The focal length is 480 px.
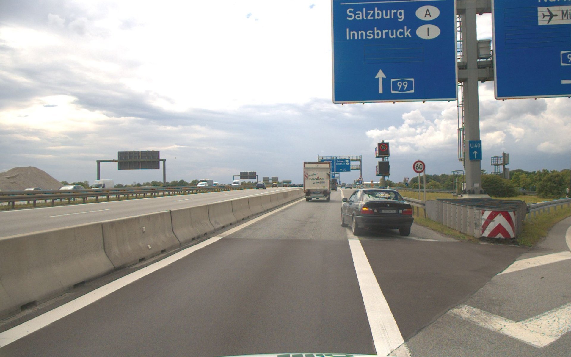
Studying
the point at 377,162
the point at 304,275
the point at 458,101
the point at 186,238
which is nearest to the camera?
the point at 304,275

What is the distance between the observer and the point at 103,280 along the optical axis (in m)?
7.39

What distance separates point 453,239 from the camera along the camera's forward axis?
13.0 metres

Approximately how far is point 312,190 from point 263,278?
101ft

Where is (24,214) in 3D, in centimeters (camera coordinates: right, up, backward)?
(-1249, -177, -2258)

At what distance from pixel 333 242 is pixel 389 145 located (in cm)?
5003

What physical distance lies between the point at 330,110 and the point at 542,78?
9704mm

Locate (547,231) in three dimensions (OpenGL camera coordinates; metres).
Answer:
(7.97, -1.67, -14.90)

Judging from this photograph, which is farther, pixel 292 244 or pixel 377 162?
pixel 377 162

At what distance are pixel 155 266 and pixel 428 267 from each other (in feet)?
16.5

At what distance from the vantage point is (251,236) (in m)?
13.8

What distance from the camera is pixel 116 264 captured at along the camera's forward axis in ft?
26.4

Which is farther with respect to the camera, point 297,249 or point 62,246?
point 297,249

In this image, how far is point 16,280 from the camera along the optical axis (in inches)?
227

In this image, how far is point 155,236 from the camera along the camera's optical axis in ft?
34.0

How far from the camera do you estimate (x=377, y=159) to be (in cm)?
6100

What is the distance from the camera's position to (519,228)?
45.1ft

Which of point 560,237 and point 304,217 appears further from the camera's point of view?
point 304,217

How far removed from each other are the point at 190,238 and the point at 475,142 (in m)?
15.4

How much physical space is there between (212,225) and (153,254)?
5211 mm

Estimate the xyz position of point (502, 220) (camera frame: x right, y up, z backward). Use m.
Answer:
(5.45, -1.09, -12.34)

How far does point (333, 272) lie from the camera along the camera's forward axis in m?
8.29

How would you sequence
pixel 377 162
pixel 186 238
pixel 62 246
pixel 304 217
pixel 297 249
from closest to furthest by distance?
pixel 62 246, pixel 297 249, pixel 186 238, pixel 304 217, pixel 377 162
